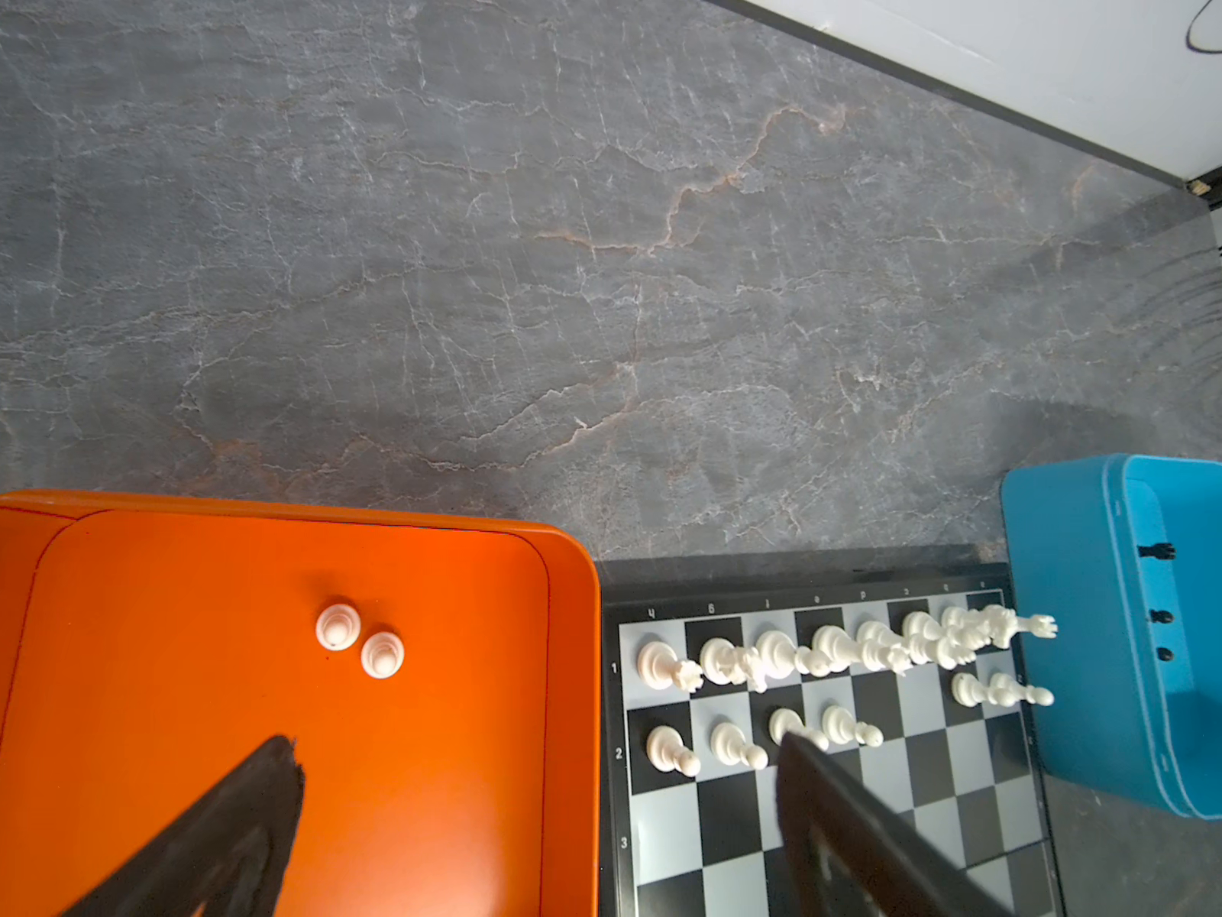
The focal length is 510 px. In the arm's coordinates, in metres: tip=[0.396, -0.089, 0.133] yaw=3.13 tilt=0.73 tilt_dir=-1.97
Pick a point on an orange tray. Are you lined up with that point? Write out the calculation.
Orange tray: at (98, 651)
Spot straight below the gripper: (437, 661)
Gap right in the image: about -0.113 m
Gap up in the image: about 0.010 m
Image right, in the arm's axes = (cos(yaw), sin(yaw)) = (cos(3.13), sin(3.13)) = (-1.000, 0.012)
Image up, in the arm's axes = (-sin(yaw), cos(yaw)) = (-0.012, -1.000)
Move = gap right * image right + gap up * image up = -0.113 * (-1.000, 0.012) + 0.010 * (-0.012, -1.000) = (0.113, -0.011) m
New position = tip + move = (0.396, -0.089) + (0.113, -0.011) = (0.509, -0.100) m
Length of the move = sqrt(0.113^2 + (-0.011)^2) = 0.114 m
Lined up (within 0.02 m)? 0.114 >= 0.02, so no
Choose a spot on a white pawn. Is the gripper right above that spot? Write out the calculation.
White pawn: at (669, 756)
Spot straight below the gripper: (437, 661)
Gap right in the image: about 0.090 m
Gap up in the image: about -0.035 m
Image right, in the arm's axes = (cos(yaw), sin(yaw)) = (cos(3.13), sin(3.13)) = (-1.000, 0.012)
Image up, in the arm's axes = (-sin(yaw), cos(yaw)) = (-0.012, -1.000)
Move = gap right * image right + gap up * image up = 0.090 * (-1.000, 0.012) + (-0.035) * (-0.012, -1.000) = (-0.090, 0.036) m
New position = tip + move = (0.396, -0.089) + (-0.090, 0.036) = (0.306, -0.053) m
Length of the move = sqrt((-0.090)^2 + 0.036^2) = 0.097 m
Lined up (within 0.02 m)? 0.097 >= 0.02, so no
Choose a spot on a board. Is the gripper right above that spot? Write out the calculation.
Board: at (690, 832)
Spot straight below the gripper: (437, 661)
Gap right in the image: about 0.107 m
Gap up in the image: about -0.068 m
Image right, in the arm's axes = (cos(yaw), sin(yaw)) = (cos(3.13), sin(3.13)) = (-1.000, 0.012)
Image up, in the arm's axes = (-sin(yaw), cos(yaw)) = (-0.012, -1.000)
Move = gap right * image right + gap up * image up = 0.107 * (-1.000, 0.012) + (-0.068) * (-0.012, -1.000) = (-0.106, 0.069) m
New position = tip + move = (0.396, -0.089) + (-0.106, 0.069) = (0.290, -0.020) m
Length of the move = sqrt((-0.106)^2 + 0.069^2) = 0.126 m
Lined up (within 0.02 m)? 0.126 >= 0.02, so no
